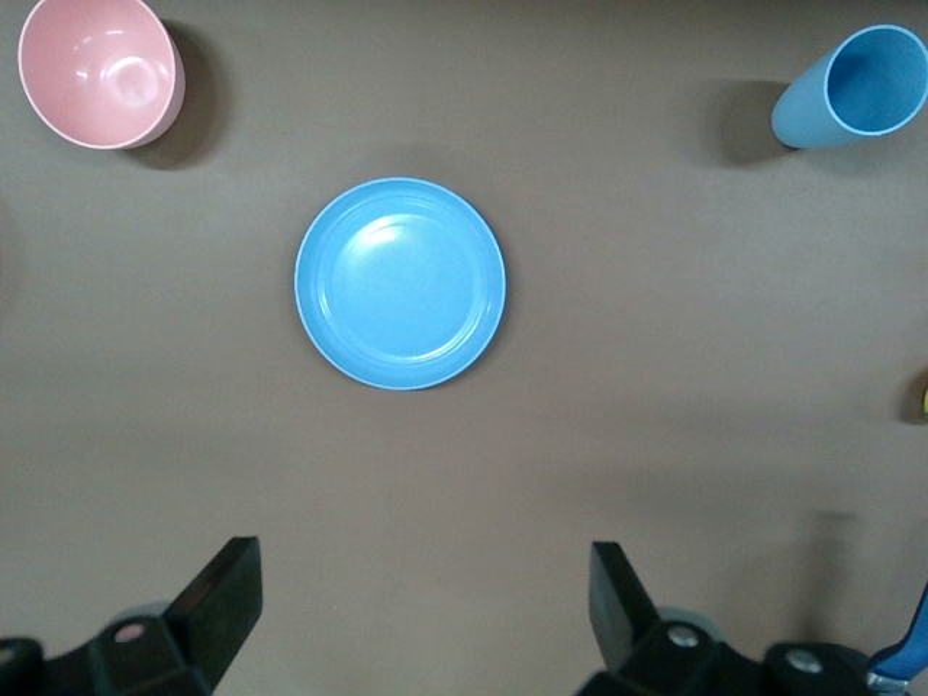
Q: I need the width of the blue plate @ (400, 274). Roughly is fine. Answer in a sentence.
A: The width across the blue plate @ (400, 274) works out to 8 in.
